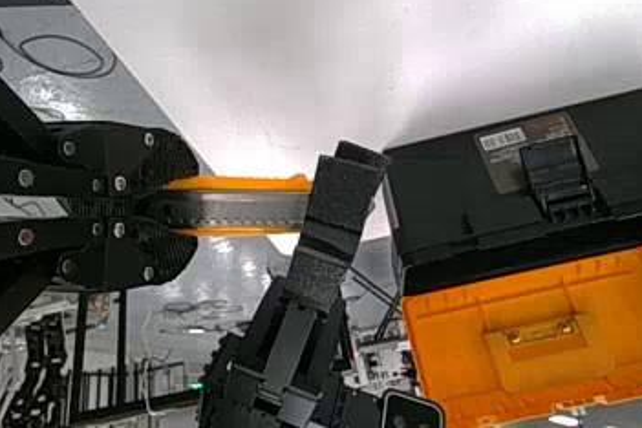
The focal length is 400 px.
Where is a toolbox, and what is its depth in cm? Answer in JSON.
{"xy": [536, 200], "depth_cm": 40.9}
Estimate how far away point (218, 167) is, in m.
0.447
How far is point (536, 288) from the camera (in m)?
0.575
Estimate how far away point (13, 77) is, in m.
1.165
